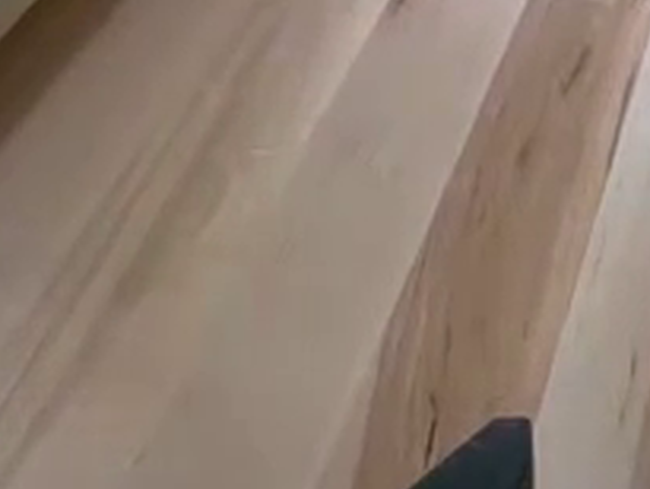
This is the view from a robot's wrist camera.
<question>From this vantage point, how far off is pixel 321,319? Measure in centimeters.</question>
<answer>27.2 cm</answer>
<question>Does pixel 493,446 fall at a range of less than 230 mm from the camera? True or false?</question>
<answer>True</answer>
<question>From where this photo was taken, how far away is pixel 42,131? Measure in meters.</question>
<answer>0.321 m</answer>
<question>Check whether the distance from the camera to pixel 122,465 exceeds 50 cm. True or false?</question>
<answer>False</answer>
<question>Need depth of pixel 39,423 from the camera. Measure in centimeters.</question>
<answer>25.9 cm</answer>
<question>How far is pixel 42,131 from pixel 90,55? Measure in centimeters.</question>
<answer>3.4 cm</answer>
